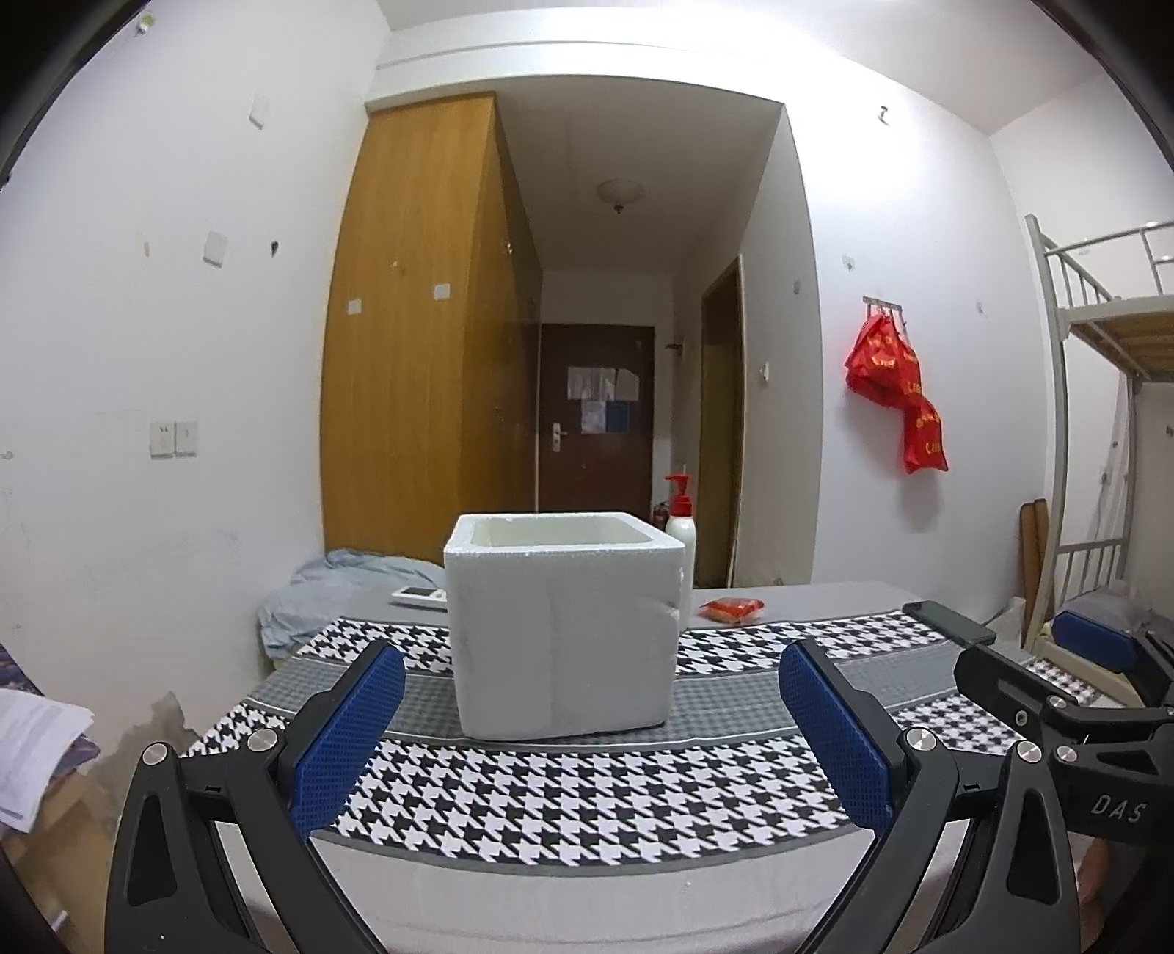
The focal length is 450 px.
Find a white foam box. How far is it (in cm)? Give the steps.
Position in the image: (564, 610)
Endpoints: (450, 628), (678, 624)
Span in the image = √((678 − 450)² + (628 − 624)²) = 228 px
Physical span ≈ 17.1 cm
Depth = focal length × physical span ÷ span in the image = 450 × 17.1 ÷ 228 = 33.8 cm
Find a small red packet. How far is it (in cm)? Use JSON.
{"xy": [731, 607], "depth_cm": 57.8}
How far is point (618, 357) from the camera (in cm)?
389.4
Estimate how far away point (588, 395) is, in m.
3.94
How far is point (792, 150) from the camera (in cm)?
128.7
